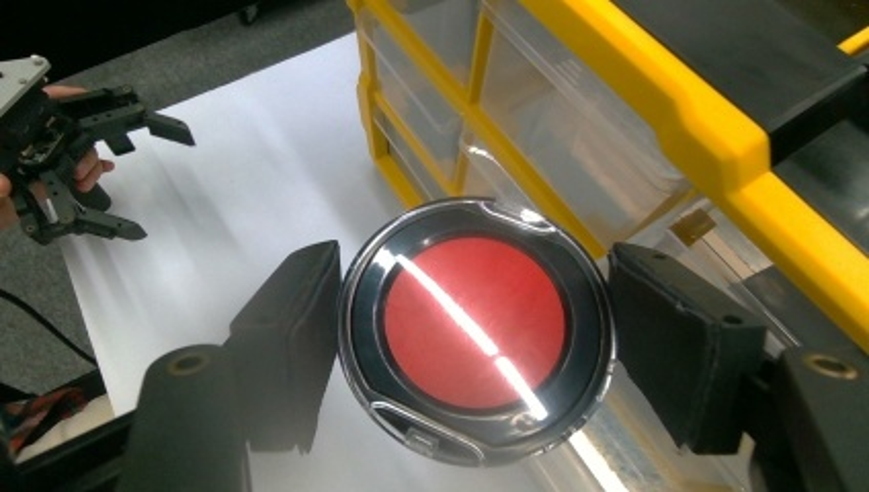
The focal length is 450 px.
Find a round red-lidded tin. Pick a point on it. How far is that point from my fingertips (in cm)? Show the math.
Where the fingertips would meet: pixel (468, 271), depth ≈ 11.2 cm
Round red-lidded tin: pixel (478, 343), depth ≈ 8.4 cm
Forward = object depth - fingertip depth = 8.4 - 11.2 = -2.8 cm
Right of the fingertips ≈ 0.0 cm
Down from the fingertips ≈ 1.2 cm
Total distance = sqrt(forward^2 + right^2 + down^2) = sqrt((-2.8)^2 + 0.0^2 + 1.2^2) = 3.0 cm
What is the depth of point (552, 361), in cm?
8.3
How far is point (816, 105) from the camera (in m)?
0.132
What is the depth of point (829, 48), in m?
0.142
